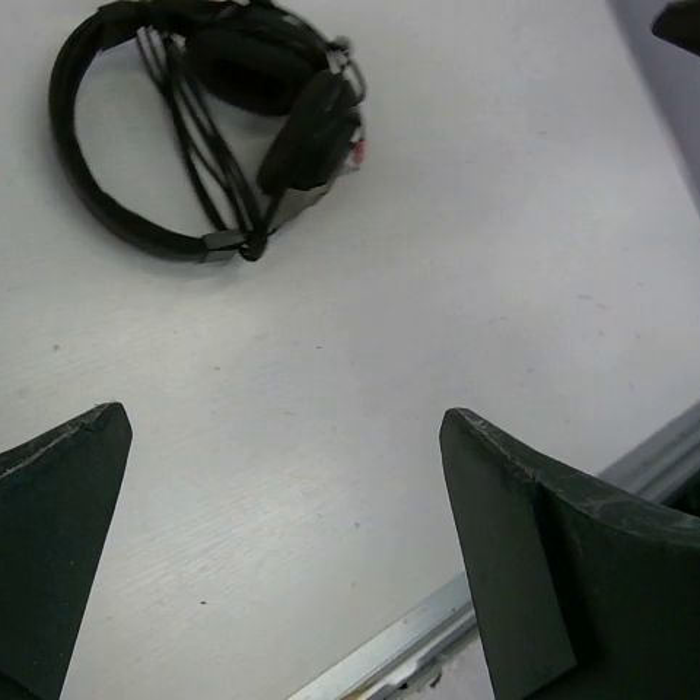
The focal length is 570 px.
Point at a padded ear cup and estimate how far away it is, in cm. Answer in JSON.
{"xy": [308, 149], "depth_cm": 34.6}
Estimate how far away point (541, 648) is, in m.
0.09
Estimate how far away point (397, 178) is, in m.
0.45
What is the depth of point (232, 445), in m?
0.36
